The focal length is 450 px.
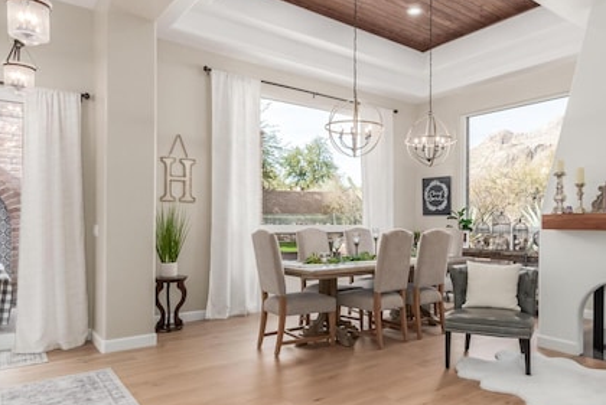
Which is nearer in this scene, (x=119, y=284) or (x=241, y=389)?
(x=241, y=389)

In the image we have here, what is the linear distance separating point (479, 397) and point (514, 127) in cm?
430

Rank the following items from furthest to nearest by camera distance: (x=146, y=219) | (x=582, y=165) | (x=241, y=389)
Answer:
(x=146, y=219), (x=582, y=165), (x=241, y=389)

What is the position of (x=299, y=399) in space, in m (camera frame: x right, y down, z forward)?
(-0.01, 1.30, 2.96)

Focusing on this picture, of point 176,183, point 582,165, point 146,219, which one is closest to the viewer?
point 582,165

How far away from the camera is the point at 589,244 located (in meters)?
3.64

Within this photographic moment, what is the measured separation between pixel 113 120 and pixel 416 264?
10.1ft

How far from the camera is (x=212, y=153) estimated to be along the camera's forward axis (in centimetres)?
557

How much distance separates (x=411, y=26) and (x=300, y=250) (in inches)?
127

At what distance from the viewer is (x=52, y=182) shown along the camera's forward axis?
4.44 m

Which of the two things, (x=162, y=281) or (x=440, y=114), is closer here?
(x=162, y=281)

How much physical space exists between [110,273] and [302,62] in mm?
3373

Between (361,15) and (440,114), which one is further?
(440,114)

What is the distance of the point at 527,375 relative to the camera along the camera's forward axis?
3.12m

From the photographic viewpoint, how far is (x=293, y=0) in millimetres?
5488

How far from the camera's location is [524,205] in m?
5.76

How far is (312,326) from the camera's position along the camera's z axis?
176 inches

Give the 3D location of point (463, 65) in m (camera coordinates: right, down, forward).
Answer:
(2.26, -1.92, 6.19)

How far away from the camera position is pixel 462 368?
3.35m

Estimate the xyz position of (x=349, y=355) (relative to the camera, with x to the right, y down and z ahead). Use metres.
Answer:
(0.42, 1.34, 3.90)

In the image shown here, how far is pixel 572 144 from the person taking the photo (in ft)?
12.6

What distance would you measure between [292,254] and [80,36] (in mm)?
3294

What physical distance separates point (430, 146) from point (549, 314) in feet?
7.96
